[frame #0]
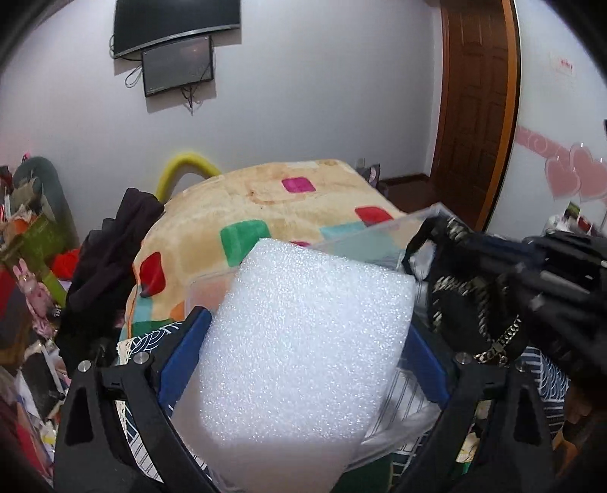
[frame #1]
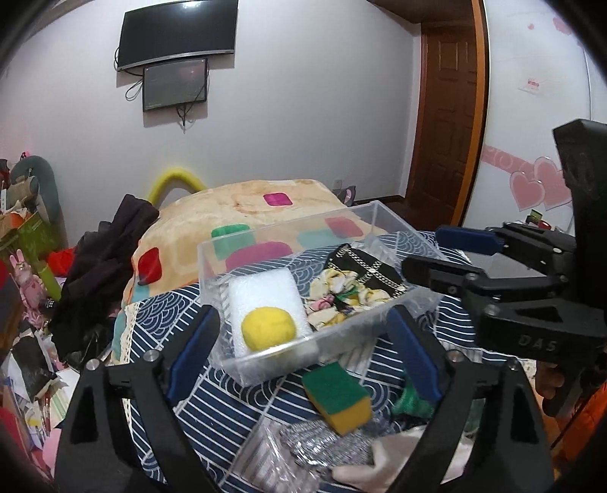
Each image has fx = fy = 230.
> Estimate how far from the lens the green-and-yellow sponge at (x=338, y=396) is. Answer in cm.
about 14.4 centimetres
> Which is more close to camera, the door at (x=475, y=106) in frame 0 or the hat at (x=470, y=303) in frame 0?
the hat
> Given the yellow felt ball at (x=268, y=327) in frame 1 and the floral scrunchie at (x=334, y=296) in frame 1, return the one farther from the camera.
the floral scrunchie
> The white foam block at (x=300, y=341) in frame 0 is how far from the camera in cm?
about 8.4 centimetres
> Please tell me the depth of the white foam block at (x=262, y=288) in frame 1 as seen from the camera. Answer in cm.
about 25.2 centimetres
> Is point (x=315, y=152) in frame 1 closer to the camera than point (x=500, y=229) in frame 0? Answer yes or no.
no
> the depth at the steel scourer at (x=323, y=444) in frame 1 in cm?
about 13.1 centimetres
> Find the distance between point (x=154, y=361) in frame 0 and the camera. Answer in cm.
about 6.3 centimetres
